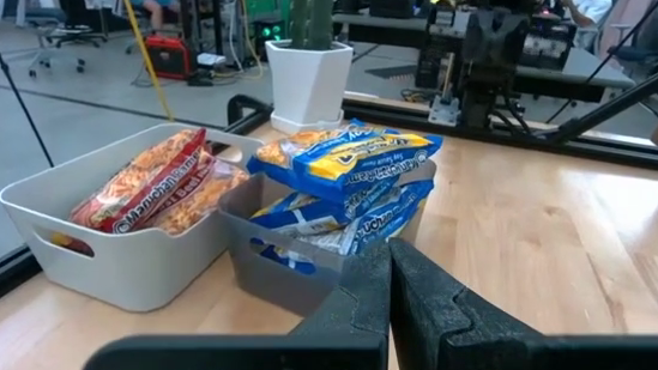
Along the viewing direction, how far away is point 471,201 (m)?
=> Close to 0.490 m.
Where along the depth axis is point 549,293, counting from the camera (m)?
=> Looks like 0.342 m.
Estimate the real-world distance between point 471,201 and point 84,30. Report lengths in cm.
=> approx 577.4 cm
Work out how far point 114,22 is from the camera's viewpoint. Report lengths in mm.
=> I'd estimate 5297 mm.
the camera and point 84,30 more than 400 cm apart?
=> yes
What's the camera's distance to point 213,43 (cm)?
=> Close to 478.5 cm.
